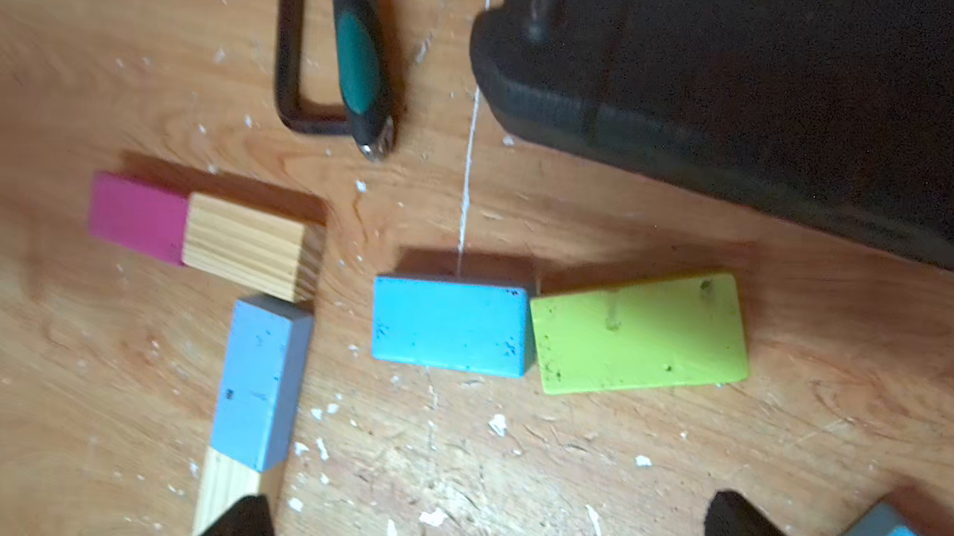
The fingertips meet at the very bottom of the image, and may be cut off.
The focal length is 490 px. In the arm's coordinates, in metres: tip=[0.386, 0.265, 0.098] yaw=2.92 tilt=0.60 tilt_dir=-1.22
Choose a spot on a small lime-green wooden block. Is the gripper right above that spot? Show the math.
Small lime-green wooden block: at (657, 334)
Going straight down, the gripper lands at: (572, 407)
Error right in the image ≈ 0.029 m
Error up in the image ≈ 0.028 m
Image right, in the arm's axes = (cos(yaw), sin(yaw)) = (cos(2.92), sin(2.92)) = (-0.976, 0.220)
Image up, in the arm's axes = (-sin(yaw), cos(yaw)) = (-0.220, -0.976)
Move = error right * image right + error up * image up = 0.029 * (-0.976, 0.220) + 0.028 * (-0.220, -0.976) = (-0.034, -0.021) m
Target = tip + move = (0.386, 0.265) + (-0.034, -0.021) = (0.352, 0.244) m
Length of the move = sqrt((-0.034)^2 + (-0.021)^2) = 0.040 m
Lined up (within 0.02 m)? 0.040 >= 0.02, so no
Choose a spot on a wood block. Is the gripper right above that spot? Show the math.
Wood block: at (261, 249)
Going straight down, the gripper lands at: (572, 407)
Error right in the image ≈ -0.122 m
Error up in the image ≈ 0.051 m
Image right, in the arm's axes = (cos(yaw), sin(yaw)) = (cos(2.92), sin(2.92)) = (-0.976, 0.220)
Image up, in the arm's axes = (-sin(yaw), cos(yaw)) = (-0.220, -0.976)
Move = error right * image right + error up * image up = -0.122 * (-0.976, 0.220) + 0.051 * (-0.220, -0.976) = (0.108, -0.077) m
Target = tip + move = (0.386, 0.265) + (0.108, -0.077) = (0.494, 0.188) m
Length of the move = sqrt(0.108^2 + (-0.077)^2) = 0.133 m
Lined up (within 0.02 m)? 0.133 >= 0.02, so no
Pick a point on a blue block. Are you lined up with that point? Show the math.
Blue block: at (449, 324)
Going straight down, the gripper lands at: (572, 407)
Error right in the image ≈ -0.040 m
Error up in the image ≈ 0.027 m
Image right, in the arm's axes = (cos(yaw), sin(yaw)) = (cos(2.92), sin(2.92)) = (-0.976, 0.220)
Image up, in the arm's axes = (-sin(yaw), cos(yaw)) = (-0.220, -0.976)
Move = error right * image right + error up * image up = -0.040 * (-0.976, 0.220) + 0.027 * (-0.220, -0.976) = (0.033, -0.035) m
Target = tip + move = (0.386, 0.265) + (0.033, -0.035) = (0.419, 0.230) m
Length of the move = sqrt(0.033^2 + (-0.035)^2) = 0.048 m
Lined up (within 0.02 m)? 0.048 >= 0.02, so no
